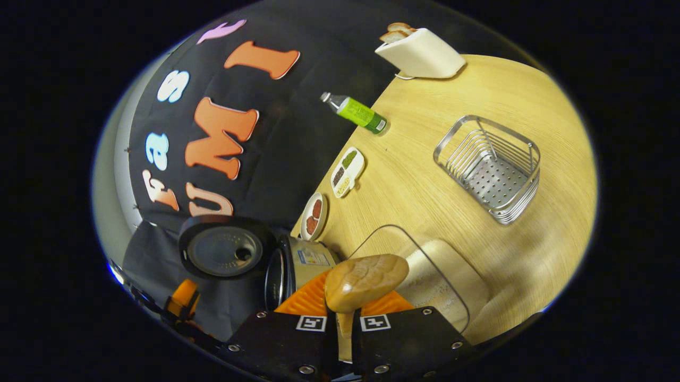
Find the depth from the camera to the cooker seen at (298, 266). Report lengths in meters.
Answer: 0.268 m
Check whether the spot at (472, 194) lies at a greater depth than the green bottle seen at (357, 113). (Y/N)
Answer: N
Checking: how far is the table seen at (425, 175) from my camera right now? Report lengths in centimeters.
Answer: 29.4 cm
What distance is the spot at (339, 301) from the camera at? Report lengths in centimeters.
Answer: 7.8 cm
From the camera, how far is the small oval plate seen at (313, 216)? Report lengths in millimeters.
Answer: 702 mm
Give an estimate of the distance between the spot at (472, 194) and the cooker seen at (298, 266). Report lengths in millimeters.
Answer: 310 mm
